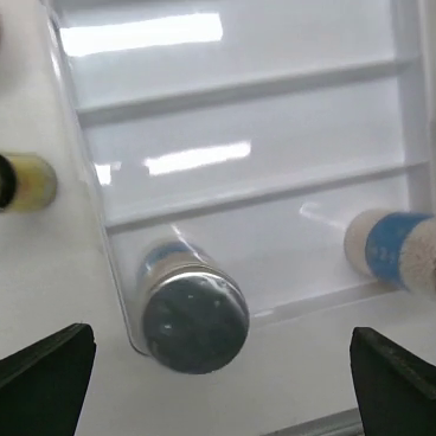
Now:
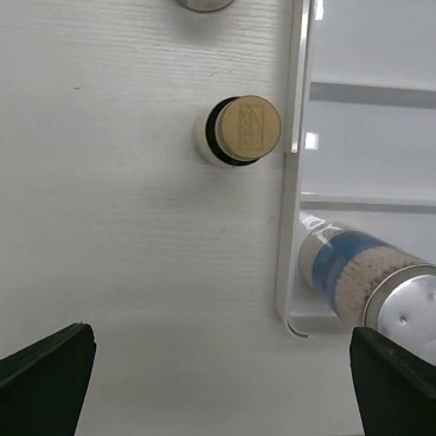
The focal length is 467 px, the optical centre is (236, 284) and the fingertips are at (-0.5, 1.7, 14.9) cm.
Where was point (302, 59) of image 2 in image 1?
[63, 93]
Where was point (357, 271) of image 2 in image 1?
[145, 285]
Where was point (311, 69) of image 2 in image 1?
[74, 100]
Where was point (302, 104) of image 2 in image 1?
[76, 135]
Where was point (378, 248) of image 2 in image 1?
[168, 256]
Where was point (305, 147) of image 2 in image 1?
[95, 174]
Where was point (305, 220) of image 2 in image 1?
[124, 244]
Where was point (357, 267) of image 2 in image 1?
[146, 280]
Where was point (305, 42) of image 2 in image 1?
[60, 75]
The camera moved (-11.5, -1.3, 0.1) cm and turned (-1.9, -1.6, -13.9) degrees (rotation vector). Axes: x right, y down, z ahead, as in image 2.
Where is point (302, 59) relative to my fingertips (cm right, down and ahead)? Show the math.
In image 1: (63, 93)
Lens distortion: small
Without the rotation = (63, 93) rotated by (1.9, 1.6, 13.9) degrees = (128, 42)
Shift in x = 128 - 302 = -174 px
Pixels from centre = 128 - 236 = -108 px
Depth = (focal length · move right - pixels from centre · move ahead) / shift = (467 · (-11.5) - (-108) · 0.1) / (-174) = (-5370.5 - (-10.8)) / (-174) = -5359.7 / (-174) = 30.8 cm
Right of the camera = (x - centre x) · depth / focal length = (302 - 236) · 30.8 / 467 = 4.4 cm
Down from the camera = (y - centre y) · depth / focal length = (59 - 284) · 30.8 / 467 = -14.8 cm
Offset = (right, down, depth) - fingertips = (4.4, -14.8, 30.8) - (-0.5, 1.7, 14.9) = (4.9, -16.5, 15.9) cm
Between the fingers? no
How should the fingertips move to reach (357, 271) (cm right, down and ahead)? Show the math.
In image 1: (145, 285)
Lens distortion: small
Without the rotation = (145, 285) rotated by (1.9, 1.6, 13.9) degrees = (163, 249)
Shift in x = 163 - 357 = -194 px
Pixels from centre = 163 - 236 = -73 px
Depth = (focal length · move right - pixels from centre · move ahead) / shift = (467 · (-11.5) - (-73) · 0.1) / (-194) = (-5370.5 - (-7.3)) / (-194) = -5363.2 / (-194) = 27.6 cm
Right of the camera = (x - centre x) · depth / focal length = (357 - 236) · 27.6 / 467 = 7.2 cm
Down from the camera = (y - centre y) · depth / focal length = (271 - 284) · 27.6 / 467 = -0.8 cm
Offset = (right, down, depth) - fingertips = (7.2, -0.8, 27.6) - (-0.5, 1.7, 14.9) = (7.7, -2.5, 12.7) cm
Between the fingers? no
